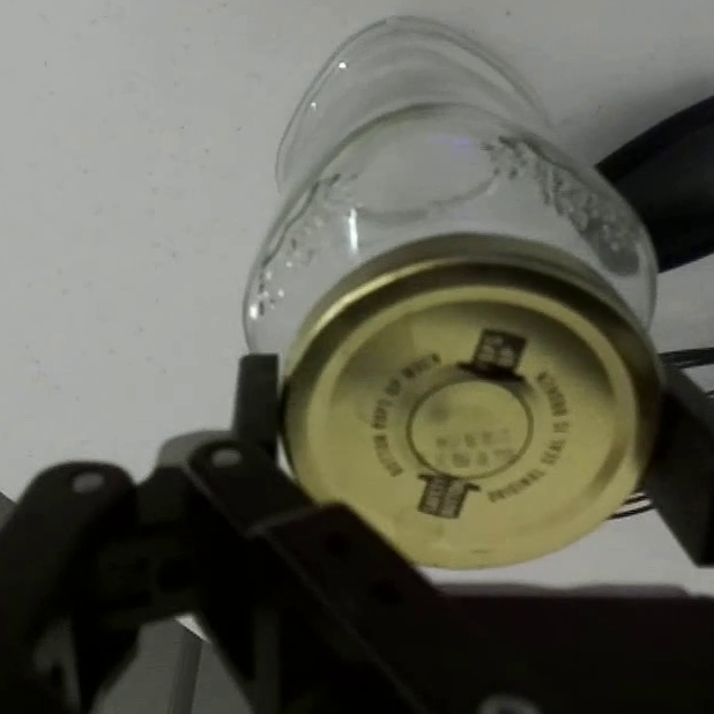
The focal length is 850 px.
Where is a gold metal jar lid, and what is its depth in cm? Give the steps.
Pixel: (474, 369)
Edge pixels: (321, 300), (628, 496)
Apparent size = √((628 - 321)² + (496 - 300)²) = 364 px
True size ≈ 6.6 cm
Distance from the camera = focal length × true size / apparent size = 850 × 6.6 / 364 = 15.4 cm
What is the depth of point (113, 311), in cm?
34.1
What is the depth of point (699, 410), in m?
0.14
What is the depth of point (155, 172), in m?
0.31
